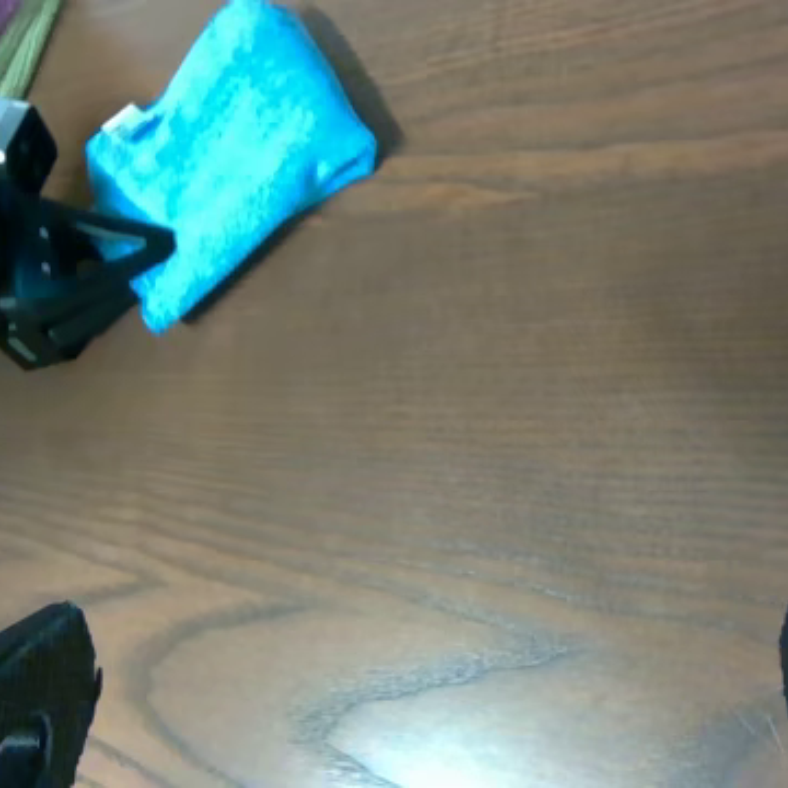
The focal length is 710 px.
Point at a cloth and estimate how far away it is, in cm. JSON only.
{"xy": [241, 154], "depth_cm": 34.9}
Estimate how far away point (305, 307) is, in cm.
34.1
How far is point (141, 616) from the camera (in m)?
0.326
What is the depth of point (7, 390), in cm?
42.0
